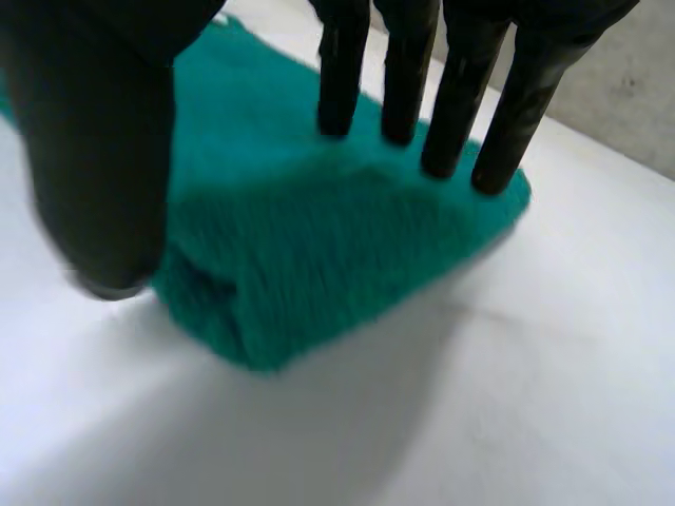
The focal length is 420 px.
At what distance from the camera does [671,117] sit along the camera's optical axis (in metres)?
0.503

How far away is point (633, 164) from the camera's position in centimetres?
51.7

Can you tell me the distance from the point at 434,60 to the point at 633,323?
0.530 metres

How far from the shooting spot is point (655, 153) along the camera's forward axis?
0.523 m

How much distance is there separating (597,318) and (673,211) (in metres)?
0.286

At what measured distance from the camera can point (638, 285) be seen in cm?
24.6

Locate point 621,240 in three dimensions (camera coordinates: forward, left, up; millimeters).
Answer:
(292, -204, 6)

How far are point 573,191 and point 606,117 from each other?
0.287 metres

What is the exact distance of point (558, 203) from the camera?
0.304 m

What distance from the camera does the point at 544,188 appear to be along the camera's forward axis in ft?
1.052

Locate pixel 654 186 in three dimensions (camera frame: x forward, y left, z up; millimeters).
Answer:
(463, -361, 72)

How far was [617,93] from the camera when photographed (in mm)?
526

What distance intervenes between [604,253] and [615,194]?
0.153 meters

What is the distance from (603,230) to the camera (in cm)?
29.5

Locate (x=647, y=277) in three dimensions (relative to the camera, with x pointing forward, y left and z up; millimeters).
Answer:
(258, -196, -18)

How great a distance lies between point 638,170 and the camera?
1.652ft

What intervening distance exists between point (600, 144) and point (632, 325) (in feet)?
1.440
